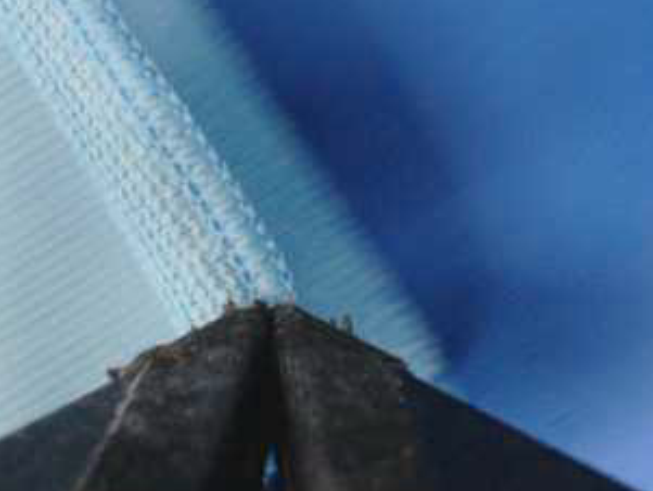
Let me know the depth of the point at (287, 48). Tell me briefly. Looks like 7.5 inches.
If you measured straight from the point at (519, 144) to the point at (287, 48) with a ruler, what would you get? Tell me briefly. Around 1.3 inches, point to point.
Measure the straight-line distance from the point at (489, 313) to the point at (595, 148). Answer in a sentence. I'd say 1.0 inches.
Is the gap between the camera and the point at (447, 11) smaller than 4 inches? Return a boolean. false
How far off is the point at (643, 250) from whoever took this picture? Tell me briefly. Around 7.4 inches.
How far into the scene is the point at (489, 313), counting from the camera? Tell me briefly. 7.5 inches, roughly.
Guess how far the point at (595, 148) is from the lens. Tell me briefly. Approximately 7.4 inches.
Find the distance between the point at (474, 353) and the camera. Tell me briefly. 7.5 inches, roughly.
